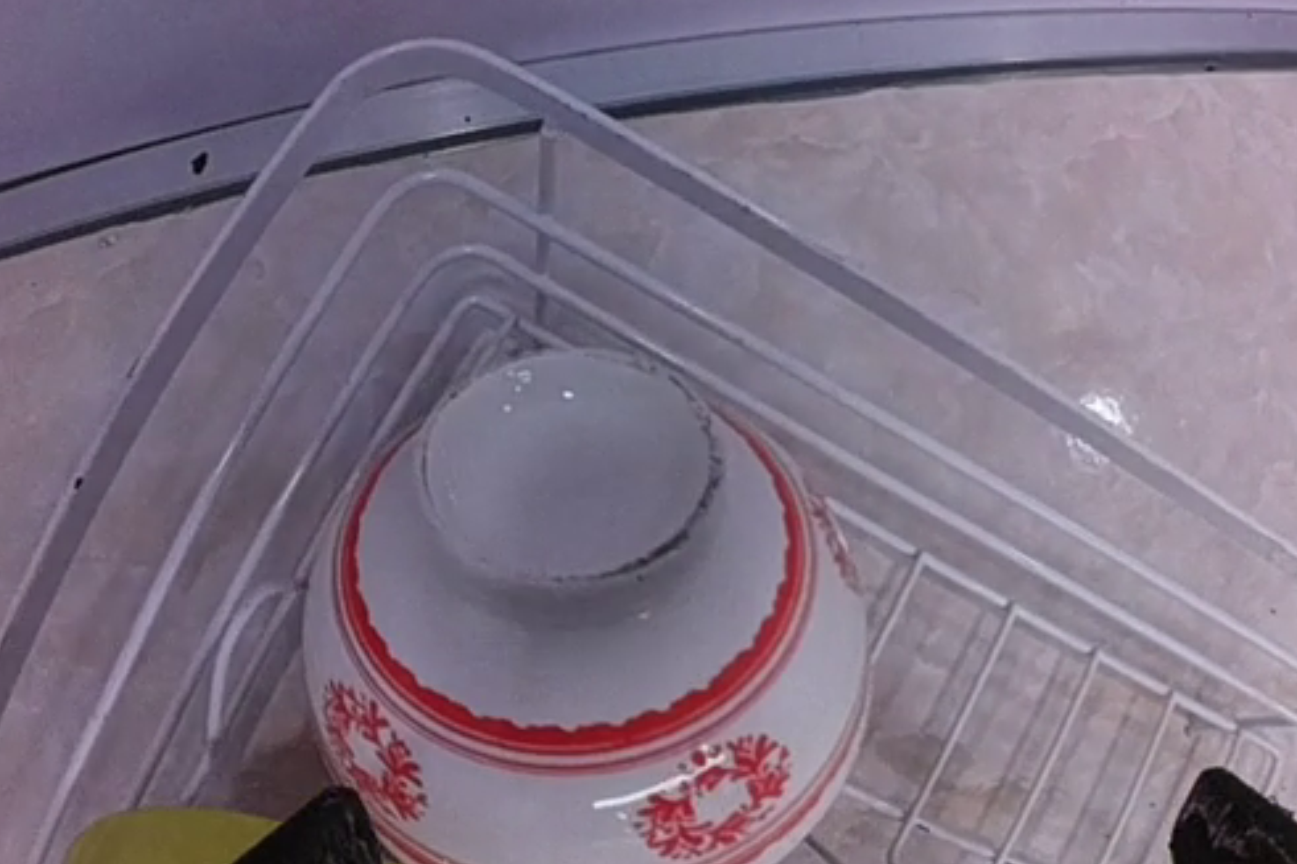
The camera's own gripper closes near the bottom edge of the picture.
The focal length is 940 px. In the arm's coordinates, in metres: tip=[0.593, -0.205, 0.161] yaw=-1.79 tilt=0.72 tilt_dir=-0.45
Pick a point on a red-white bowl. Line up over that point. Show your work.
Red-white bowl: at (579, 646)
Where the gripper would land: (724, 781)
Offset right in the image ≈ -0.021 m
Offset up in the image ≈ 0.022 m
Image right, in the arm's axes = (cos(yaw), sin(yaw)) = (cos(-1.79), sin(-1.79)) = (-0.217, -0.976)
Image up, in the arm's axes = (-sin(yaw), cos(yaw)) = (0.976, -0.217)
Move = offset right × image right + offset up × image up = -0.021 × (-0.217, -0.976) + 0.022 × (0.976, -0.217) = (0.026, 0.016) m
Goal = tip + move = (0.593, -0.205) + (0.026, 0.016) = (0.619, -0.189) m
Length of the move = √(0.026² + 0.016²) = 0.031 m
Already lined up (within 0.02 m)? 0.031 ≥ 0.02, so no
